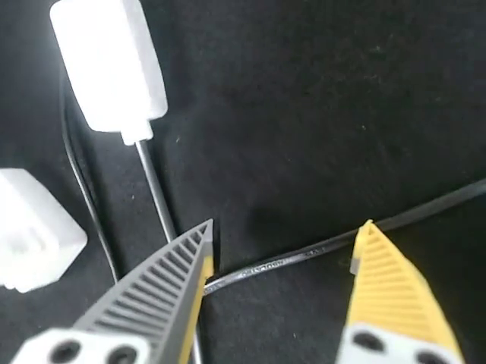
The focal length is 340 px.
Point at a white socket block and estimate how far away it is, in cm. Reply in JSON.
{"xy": [35, 228], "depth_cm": 13.6}
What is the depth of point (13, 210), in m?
0.136
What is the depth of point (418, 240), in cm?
11.4
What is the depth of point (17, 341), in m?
0.164
